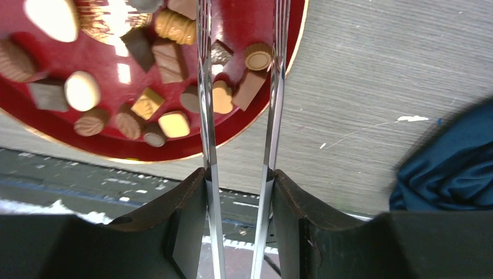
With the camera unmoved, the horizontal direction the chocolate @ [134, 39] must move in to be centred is right.
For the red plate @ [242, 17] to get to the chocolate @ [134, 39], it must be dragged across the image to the left.
